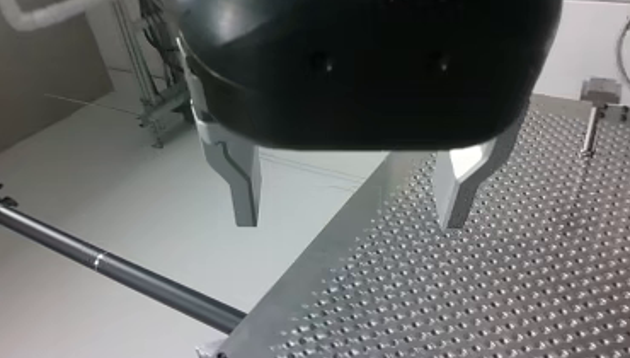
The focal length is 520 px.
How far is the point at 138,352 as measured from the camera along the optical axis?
4.616ft

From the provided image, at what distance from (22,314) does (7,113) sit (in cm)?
127.2

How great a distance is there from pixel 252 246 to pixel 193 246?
20.3cm

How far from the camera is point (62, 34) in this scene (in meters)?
2.609

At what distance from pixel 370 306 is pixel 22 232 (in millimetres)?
540

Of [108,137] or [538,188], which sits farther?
[108,137]

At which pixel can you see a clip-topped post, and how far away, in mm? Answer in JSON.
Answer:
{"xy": [74, 249], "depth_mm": 714}

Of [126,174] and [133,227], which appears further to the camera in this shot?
[126,174]

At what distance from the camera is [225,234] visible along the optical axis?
1.729m

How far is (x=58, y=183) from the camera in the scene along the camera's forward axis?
83.63 inches

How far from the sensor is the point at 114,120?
2.549 metres

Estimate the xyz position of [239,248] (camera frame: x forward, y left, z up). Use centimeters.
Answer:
(167.1, 24.6, -22.4)

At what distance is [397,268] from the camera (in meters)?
0.584

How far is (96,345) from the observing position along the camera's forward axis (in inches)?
56.72

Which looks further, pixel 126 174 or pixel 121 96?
pixel 121 96

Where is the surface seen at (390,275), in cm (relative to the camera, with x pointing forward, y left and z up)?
(57.7, -8.5, -10.8)

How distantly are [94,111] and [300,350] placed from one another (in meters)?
2.502

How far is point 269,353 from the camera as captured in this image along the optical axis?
50.5 centimetres
